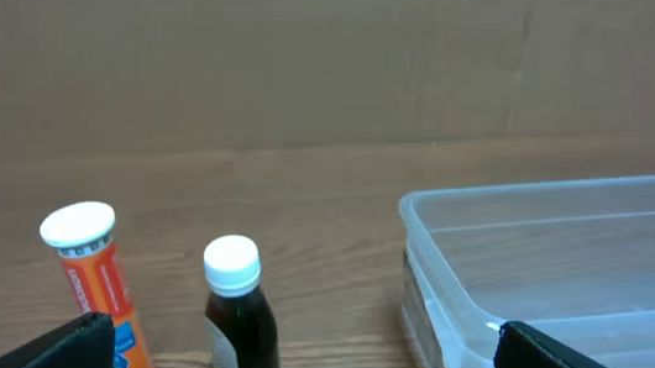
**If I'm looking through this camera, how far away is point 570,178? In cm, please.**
I'd estimate 53.6 cm.

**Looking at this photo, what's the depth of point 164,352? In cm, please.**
28.3 cm or so.

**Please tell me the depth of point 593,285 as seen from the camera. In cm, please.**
Roughly 35.5 cm.

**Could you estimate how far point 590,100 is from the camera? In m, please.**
Somewhere near 0.659 m.

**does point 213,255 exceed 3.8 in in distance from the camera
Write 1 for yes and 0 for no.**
1

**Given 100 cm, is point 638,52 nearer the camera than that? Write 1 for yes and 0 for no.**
1

